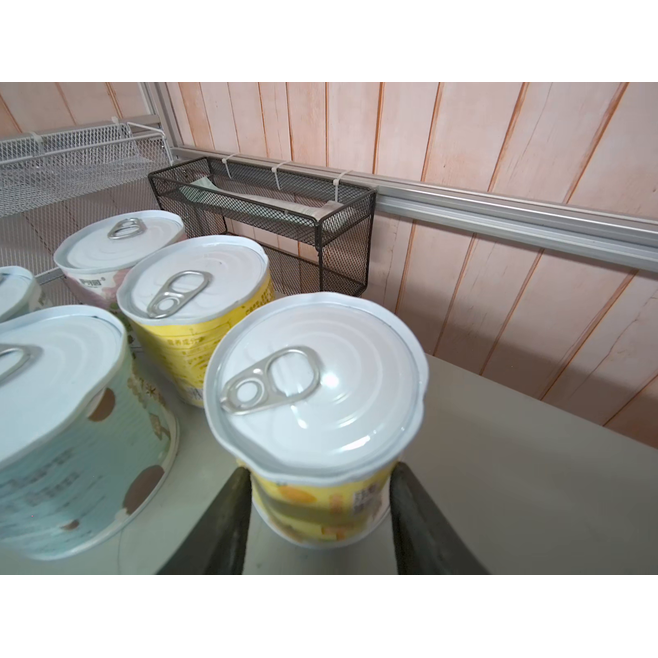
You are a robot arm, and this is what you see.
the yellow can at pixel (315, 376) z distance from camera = 75 millimetres.
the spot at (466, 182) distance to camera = 314 millimetres.
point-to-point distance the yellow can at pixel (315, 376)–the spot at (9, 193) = 495 millimetres.
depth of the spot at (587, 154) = 254 millimetres.
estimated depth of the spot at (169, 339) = 117 millimetres.
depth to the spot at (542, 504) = 120 millimetres.
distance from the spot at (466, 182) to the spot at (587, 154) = 96 millimetres.
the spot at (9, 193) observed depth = 320 millimetres.
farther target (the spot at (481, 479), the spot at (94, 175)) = The spot at (94, 175).
